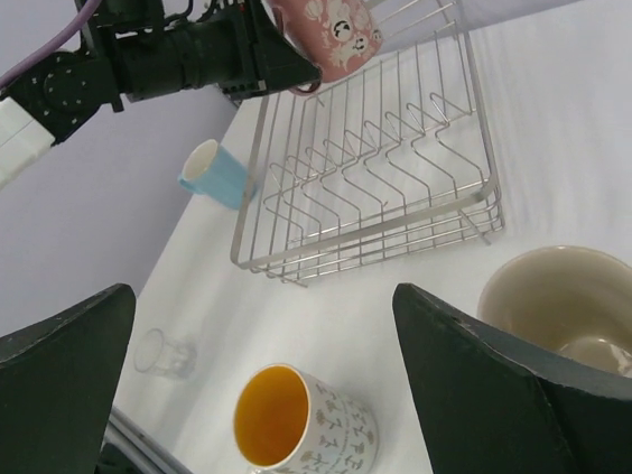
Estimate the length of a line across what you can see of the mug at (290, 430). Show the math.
Real span ≈ 13.5 cm
Endpoints: (234, 430), (375, 430)
Span in pixels = 375 - 234 = 141 px
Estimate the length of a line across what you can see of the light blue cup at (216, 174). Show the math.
Real span ≈ 8.0 cm
Endpoints: (208, 195), (227, 151)
Span in pixels = √((227 - 208)² + (195 - 151)²) = 48 px
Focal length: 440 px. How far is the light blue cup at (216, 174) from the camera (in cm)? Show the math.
Depth = focal length · real span / span in pixels = 440 · 8.0 / 48 = 73.3 cm
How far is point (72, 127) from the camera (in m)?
0.364
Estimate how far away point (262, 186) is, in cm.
74.8
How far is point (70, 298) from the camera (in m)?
0.832
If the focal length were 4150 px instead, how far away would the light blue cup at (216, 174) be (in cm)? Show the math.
Depth = focal length · real span / span in pixels = 4150 · 8.0 / 48 = 691.7 cm
